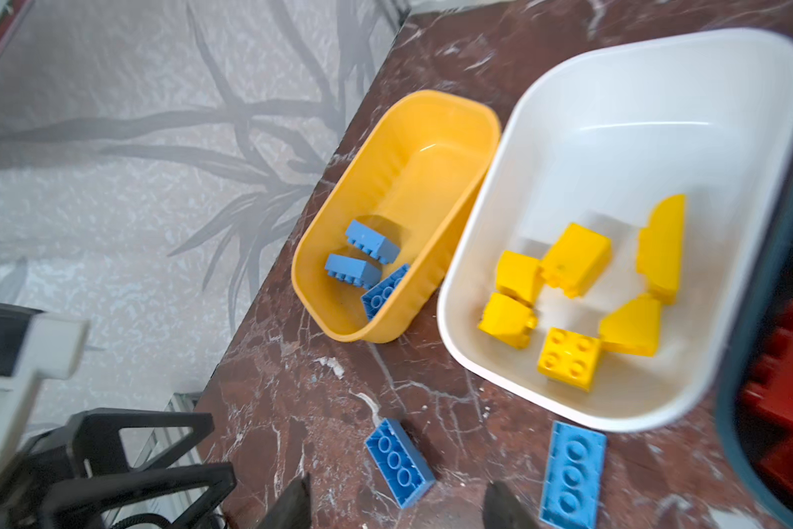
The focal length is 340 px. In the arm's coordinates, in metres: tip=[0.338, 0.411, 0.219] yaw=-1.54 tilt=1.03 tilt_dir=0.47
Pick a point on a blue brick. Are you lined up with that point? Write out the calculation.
Blue brick: pixel (402, 465)
Where the gripper would land if lowered vertically: (544, 475)
Error right in the picture: about -0.114 m
Error up in the picture: about 0.007 m
Picture right, in the arm's axes = (cos(yaw), sin(yaw)) = (cos(-1.54), sin(-1.54)) = (0.031, -1.000)
Picture up, in the arm's axes = (-sin(yaw), cos(yaw)) = (1.000, 0.031)
Move = error right * picture right + error up * picture up = -0.114 * (0.031, -1.000) + 0.007 * (1.000, 0.031) = (0.003, 0.114) m
Goal = tip + move = (0.338, 0.411) + (0.003, 0.114) = (0.341, 0.525) m
Length of the move = sqrt(0.003^2 + 0.114^2) = 0.114 m
Lined up (within 0.02 m)? 0.114 >= 0.02, so no
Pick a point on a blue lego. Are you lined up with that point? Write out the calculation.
Blue lego: pixel (366, 238)
Where the gripper would land if lowered vertically: (544, 475)
Error right in the picture: about -0.144 m
Error up in the picture: about 0.226 m
Picture right, in the arm's axes = (cos(yaw), sin(yaw)) = (cos(-1.54), sin(-1.54)) = (0.031, -1.000)
Picture up, in the arm's axes = (-sin(yaw), cos(yaw)) = (1.000, 0.031)
Move = error right * picture right + error up * picture up = -0.144 * (0.031, -1.000) + 0.226 * (1.000, 0.031) = (0.222, 0.151) m
Goal = tip + move = (0.338, 0.411) + (0.222, 0.151) = (0.560, 0.562) m
Length of the move = sqrt(0.222^2 + 0.151^2) = 0.268 m
Lined up (within 0.02 m)? 0.268 >= 0.02, so no
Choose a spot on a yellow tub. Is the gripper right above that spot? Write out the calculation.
Yellow tub: pixel (409, 186)
Where the gripper would land if lowered vertically: (544, 475)
Error right in the picture: about -0.102 m
Error up in the picture: about 0.296 m
Picture right, in the arm's axes = (cos(yaw), sin(yaw)) = (cos(-1.54), sin(-1.54)) = (0.031, -1.000)
Picture up, in the arm's axes = (-sin(yaw), cos(yaw)) = (1.000, 0.031)
Move = error right * picture right + error up * picture up = -0.102 * (0.031, -1.000) + 0.296 * (1.000, 0.031) = (0.293, 0.111) m
Goal = tip + move = (0.338, 0.411) + (0.293, 0.111) = (0.631, 0.522) m
Length of the move = sqrt(0.293^2 + 0.111^2) = 0.313 m
Lined up (within 0.02 m)? 0.313 >= 0.02, so no
